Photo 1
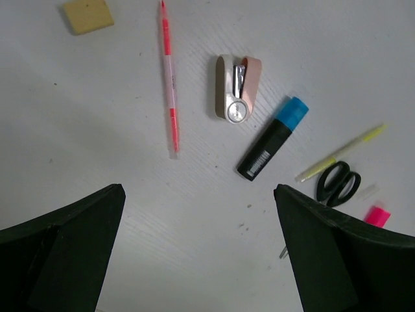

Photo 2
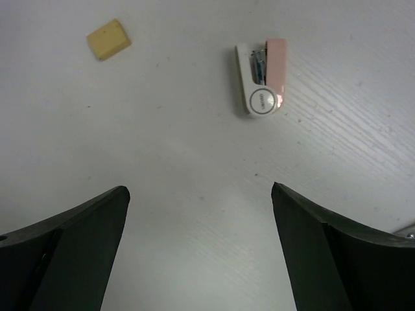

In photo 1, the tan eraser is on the left.
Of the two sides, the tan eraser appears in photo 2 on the left.
